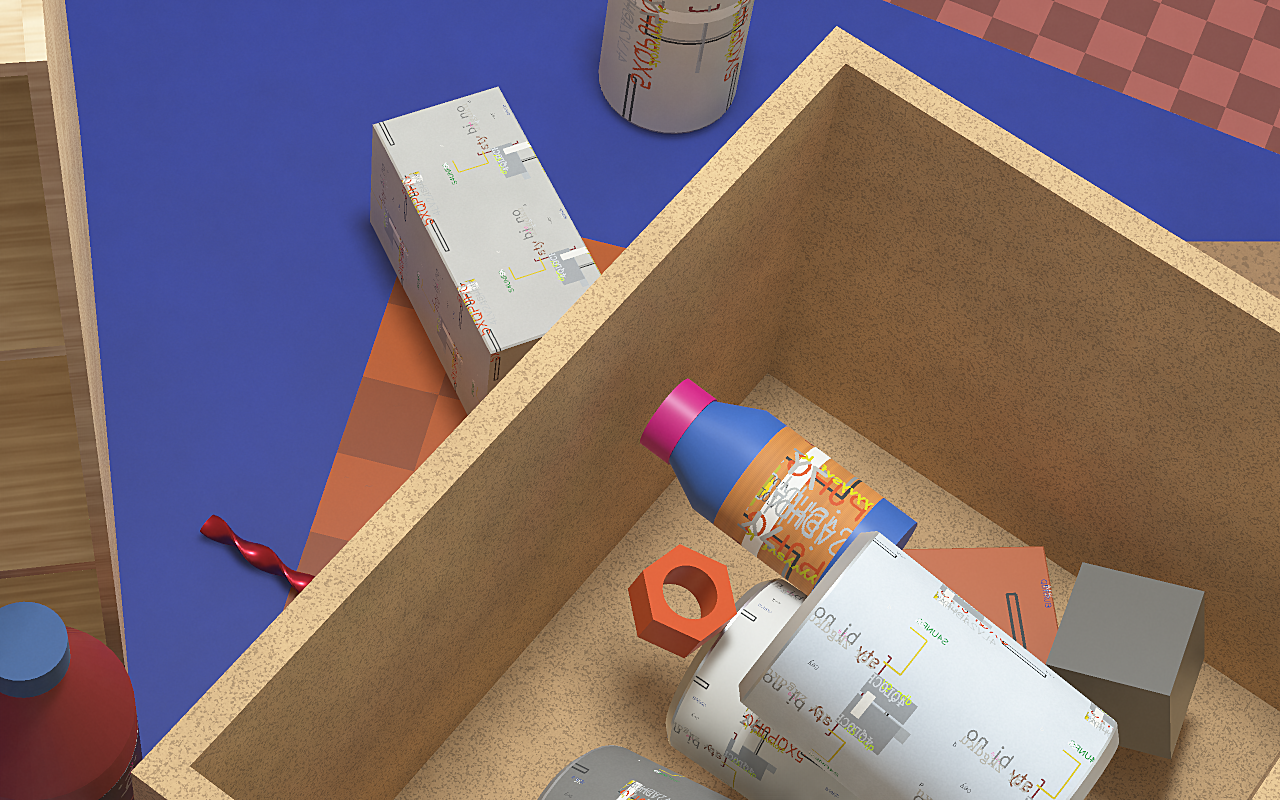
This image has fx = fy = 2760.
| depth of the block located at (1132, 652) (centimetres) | 108 |
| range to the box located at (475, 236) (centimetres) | 117 |
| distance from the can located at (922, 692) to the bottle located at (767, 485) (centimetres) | 13 |
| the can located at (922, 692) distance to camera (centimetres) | 89 |
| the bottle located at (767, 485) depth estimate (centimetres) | 99 |
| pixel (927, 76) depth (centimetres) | 134 |
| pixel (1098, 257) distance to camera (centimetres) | 104 |
